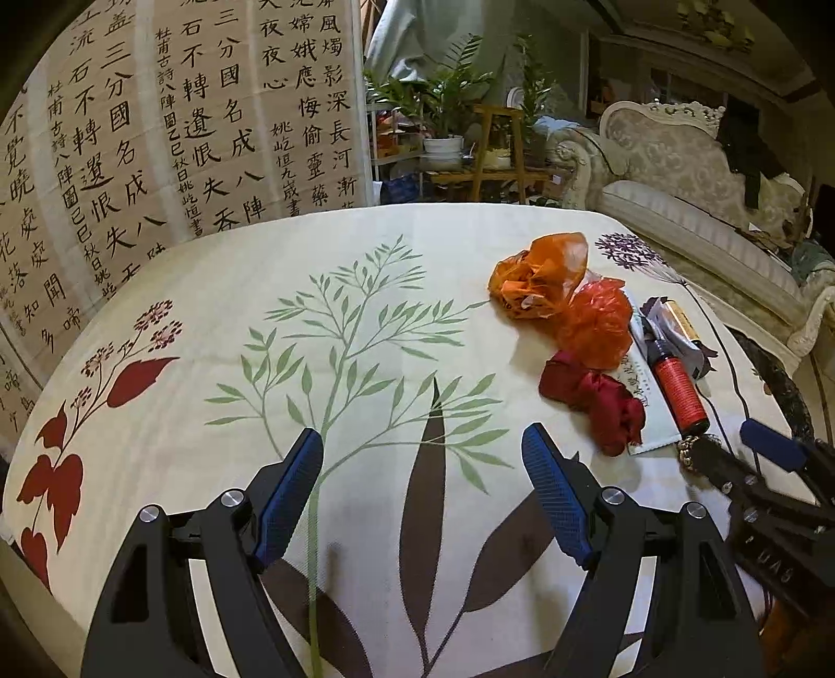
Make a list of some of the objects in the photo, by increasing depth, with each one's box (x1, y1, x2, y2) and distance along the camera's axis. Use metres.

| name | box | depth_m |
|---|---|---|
| dark red scrunchie | [539, 351, 645, 456] | 0.130 |
| red bottle | [647, 339, 710, 437] | 0.134 |
| orange plastic bag | [552, 278, 633, 371] | 0.166 |
| orange plastic bag | [488, 233, 588, 319] | 0.183 |
| wooden stool | [470, 104, 528, 204] | 0.912 |
| green potted plant | [366, 35, 494, 163] | 0.946 |

